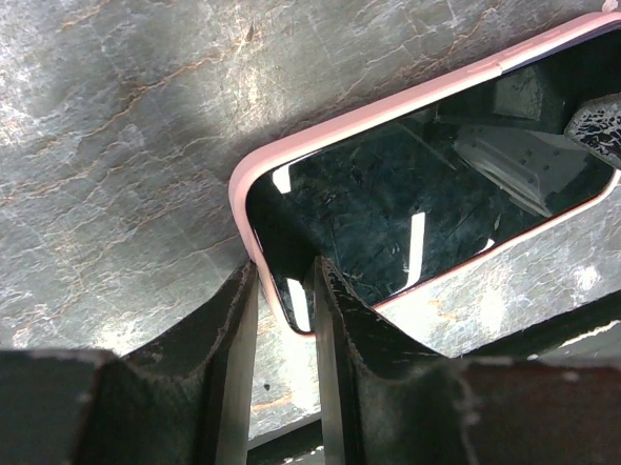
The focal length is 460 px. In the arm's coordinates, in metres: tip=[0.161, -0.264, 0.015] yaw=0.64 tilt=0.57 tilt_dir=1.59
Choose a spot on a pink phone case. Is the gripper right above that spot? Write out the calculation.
Pink phone case: pixel (307, 141)
Spot straight below the gripper: (285, 269)
Gap right in the image ≈ 0.006 m
Gap up in the image ≈ 0.043 m
Image right, in the arm's axes = (cos(yaw), sin(yaw)) = (cos(0.64), sin(0.64)) = (0.802, 0.597)
Image up, in the arm's axes = (-sin(yaw), cos(yaw)) = (-0.597, 0.802)
Move = gap right × image right + gap up × image up = 0.006 × (0.802, 0.597) + 0.043 × (-0.597, 0.802) = (-0.021, 0.038) m
Target = tip + move = (0.161, -0.264) + (-0.021, 0.038) = (0.140, -0.226) m
Length of the move = √((-0.021)² + 0.038²) = 0.043 m
Lined up (within 0.02 m)? 0.043 ≥ 0.02, so no
